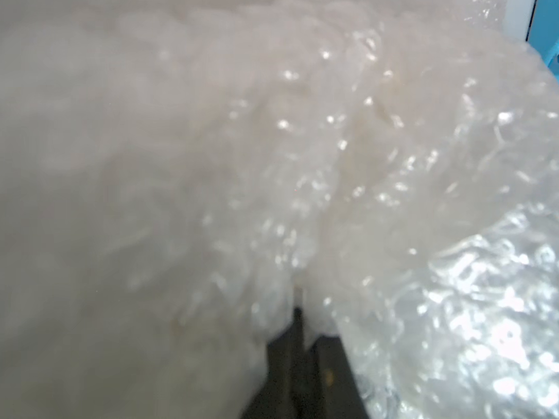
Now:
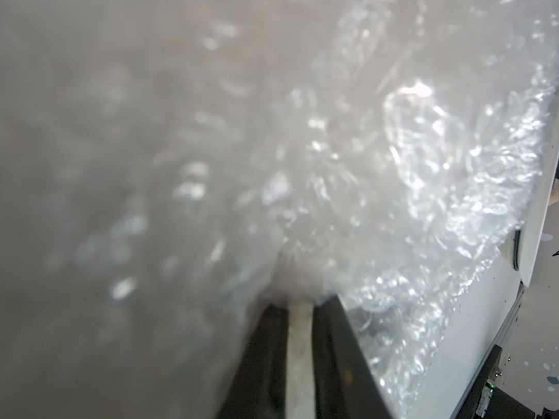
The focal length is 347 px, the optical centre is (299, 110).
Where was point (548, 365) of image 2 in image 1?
out of view
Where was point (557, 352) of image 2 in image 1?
out of view
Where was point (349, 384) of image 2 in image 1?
on the gripper
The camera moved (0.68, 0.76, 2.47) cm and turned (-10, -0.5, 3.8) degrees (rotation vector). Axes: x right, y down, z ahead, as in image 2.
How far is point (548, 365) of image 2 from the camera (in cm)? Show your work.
Same point in image 1: out of view, so can't triangulate
Depth by eye ≈ 69.4 cm
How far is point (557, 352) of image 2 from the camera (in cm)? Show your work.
Same point in image 1: out of view, so can't triangulate
Depth by eye ≈ 68.4 cm
